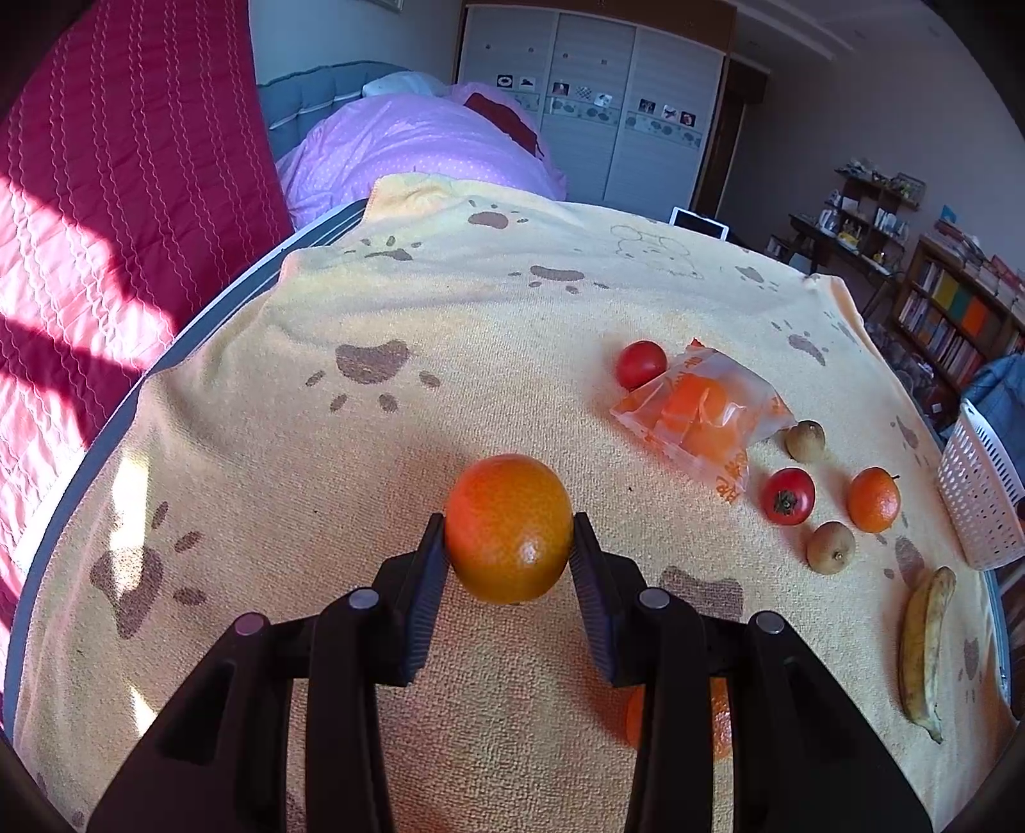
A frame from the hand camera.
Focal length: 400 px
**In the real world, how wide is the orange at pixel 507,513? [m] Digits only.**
0.036

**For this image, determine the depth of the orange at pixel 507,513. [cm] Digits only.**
10.1

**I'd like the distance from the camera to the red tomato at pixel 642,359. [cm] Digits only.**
20.3

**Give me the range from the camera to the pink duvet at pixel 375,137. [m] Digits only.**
0.928

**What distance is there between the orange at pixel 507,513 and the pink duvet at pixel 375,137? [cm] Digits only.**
128.9

